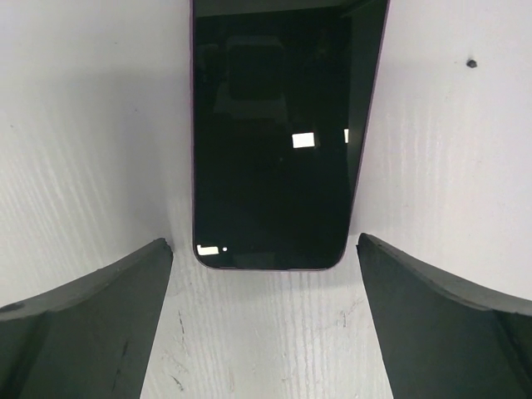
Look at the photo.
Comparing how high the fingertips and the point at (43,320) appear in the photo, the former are higher.
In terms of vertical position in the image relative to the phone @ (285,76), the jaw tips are further down.
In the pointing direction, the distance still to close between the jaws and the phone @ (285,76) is 36 mm.
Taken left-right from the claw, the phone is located 9 mm right.
